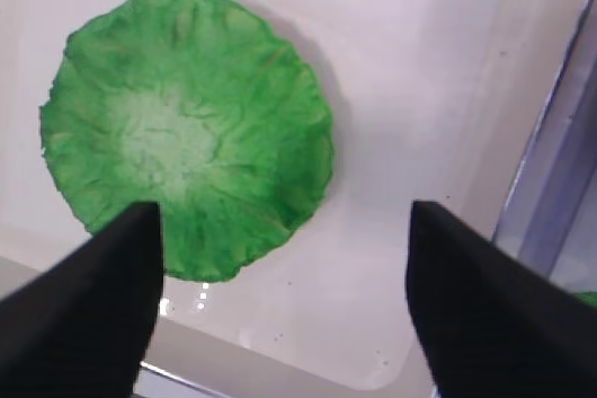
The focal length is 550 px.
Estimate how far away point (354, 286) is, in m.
0.24
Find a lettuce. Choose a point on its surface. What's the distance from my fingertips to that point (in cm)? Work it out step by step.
Where the fingertips would meet: at (283, 237), depth: about 12.2 cm
Lettuce: at (181, 107), depth: about 22.2 cm
Forward = object depth - fingertip depth = 22.2 - 12.2 = 10.0 cm
Right of the fingertips: about -4.2 cm
Down from the fingertips: about -3.2 cm
Distance = sqrt(forward^2 + right^2 + down^2) = sqrt(10.0^2 + (-4.2)^2 + (-3.2)^2) = 11.3 cm
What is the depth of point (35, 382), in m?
0.06
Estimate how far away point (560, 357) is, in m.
0.06
